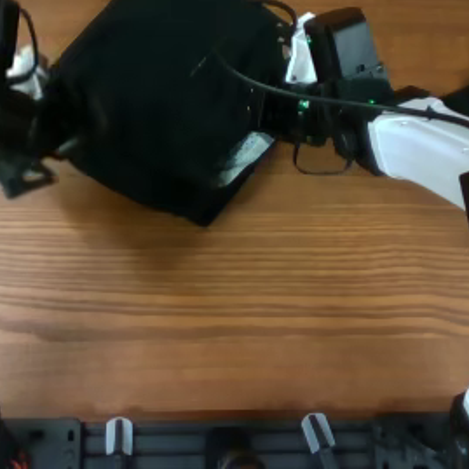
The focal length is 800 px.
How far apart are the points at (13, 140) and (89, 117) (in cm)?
8.3
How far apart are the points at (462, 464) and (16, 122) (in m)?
0.50
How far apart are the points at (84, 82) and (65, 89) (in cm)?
3.1
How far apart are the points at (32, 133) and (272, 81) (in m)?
0.26
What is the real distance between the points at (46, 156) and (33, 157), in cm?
1.3
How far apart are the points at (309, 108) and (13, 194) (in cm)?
31.1
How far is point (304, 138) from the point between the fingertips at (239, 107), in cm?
10.3
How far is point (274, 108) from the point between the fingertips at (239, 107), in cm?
10.4
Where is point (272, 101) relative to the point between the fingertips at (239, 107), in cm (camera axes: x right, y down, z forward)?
2.9, 0.1, -10.2
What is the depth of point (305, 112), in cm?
81.0
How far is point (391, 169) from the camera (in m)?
0.67
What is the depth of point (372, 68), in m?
0.74
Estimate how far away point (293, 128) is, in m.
0.83
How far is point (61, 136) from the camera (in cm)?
75.6
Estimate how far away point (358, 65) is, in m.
0.74
